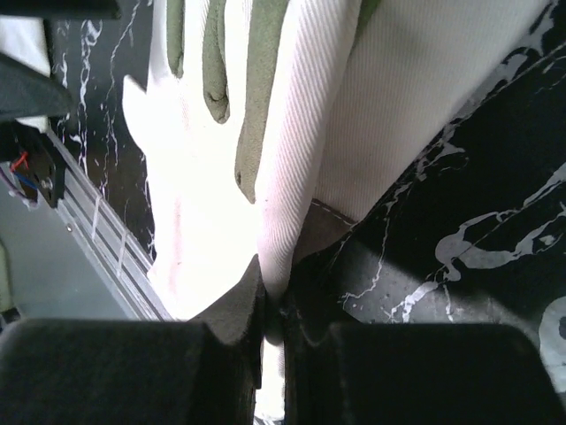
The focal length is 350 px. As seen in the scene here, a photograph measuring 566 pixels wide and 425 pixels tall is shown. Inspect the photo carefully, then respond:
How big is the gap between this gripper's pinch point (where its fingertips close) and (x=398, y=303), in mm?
57

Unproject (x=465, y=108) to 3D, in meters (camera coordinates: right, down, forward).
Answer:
(0.062, -0.037, 0.117)

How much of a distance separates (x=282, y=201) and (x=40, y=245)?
51.0 cm

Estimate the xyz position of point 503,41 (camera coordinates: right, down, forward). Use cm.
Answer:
(6.4, -5.1, 10.0)

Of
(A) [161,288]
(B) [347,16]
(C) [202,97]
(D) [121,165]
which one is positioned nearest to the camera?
(B) [347,16]

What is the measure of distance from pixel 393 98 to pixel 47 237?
48.5 centimetres

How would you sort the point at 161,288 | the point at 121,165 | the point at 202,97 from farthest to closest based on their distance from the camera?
the point at 121,165 > the point at 161,288 > the point at 202,97

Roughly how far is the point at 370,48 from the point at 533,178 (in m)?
0.067

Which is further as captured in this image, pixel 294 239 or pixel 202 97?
pixel 202 97

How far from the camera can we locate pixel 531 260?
117 millimetres

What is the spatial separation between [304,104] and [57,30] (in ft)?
1.009

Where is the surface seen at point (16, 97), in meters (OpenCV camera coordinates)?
(-0.104, -0.046, 0.133)

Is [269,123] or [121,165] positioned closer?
[269,123]

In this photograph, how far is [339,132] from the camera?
0.115 meters

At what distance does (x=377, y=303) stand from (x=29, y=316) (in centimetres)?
72.0

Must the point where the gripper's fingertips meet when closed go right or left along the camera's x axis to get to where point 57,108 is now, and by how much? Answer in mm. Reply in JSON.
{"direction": "left", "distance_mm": 91}

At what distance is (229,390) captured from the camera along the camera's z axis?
0.153 ft

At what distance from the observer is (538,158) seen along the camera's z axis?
10.9 centimetres

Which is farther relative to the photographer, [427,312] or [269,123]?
[427,312]

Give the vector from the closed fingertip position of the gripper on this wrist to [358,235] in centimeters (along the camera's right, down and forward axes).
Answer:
(3.6, -1.1, 0.8)

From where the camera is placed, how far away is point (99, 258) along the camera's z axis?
355mm

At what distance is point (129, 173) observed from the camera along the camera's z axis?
27.3cm

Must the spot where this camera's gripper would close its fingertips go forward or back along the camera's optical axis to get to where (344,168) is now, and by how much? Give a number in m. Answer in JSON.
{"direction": "back", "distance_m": 0.027}

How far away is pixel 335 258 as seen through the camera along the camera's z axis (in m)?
0.169

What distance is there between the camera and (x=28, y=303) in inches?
24.11

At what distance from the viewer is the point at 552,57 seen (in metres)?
0.100

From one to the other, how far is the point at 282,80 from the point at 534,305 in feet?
0.375
